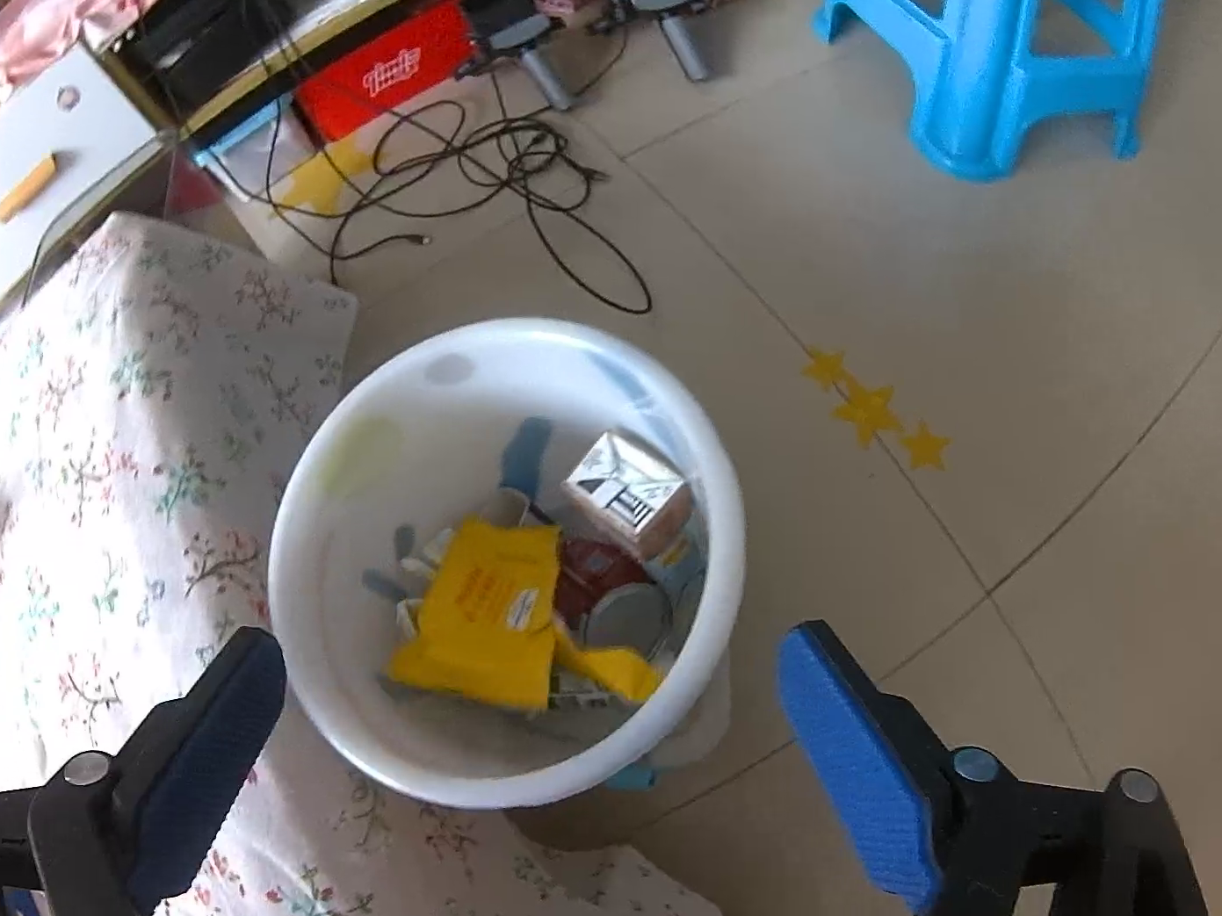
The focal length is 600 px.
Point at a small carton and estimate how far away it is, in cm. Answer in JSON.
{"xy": [626, 497], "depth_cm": 25.5}
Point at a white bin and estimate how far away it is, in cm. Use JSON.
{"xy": [714, 598], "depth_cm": 19.6}
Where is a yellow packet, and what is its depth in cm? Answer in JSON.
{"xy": [490, 607], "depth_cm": 27.0}
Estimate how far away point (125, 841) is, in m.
0.05
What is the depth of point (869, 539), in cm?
41.1
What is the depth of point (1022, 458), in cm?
38.6
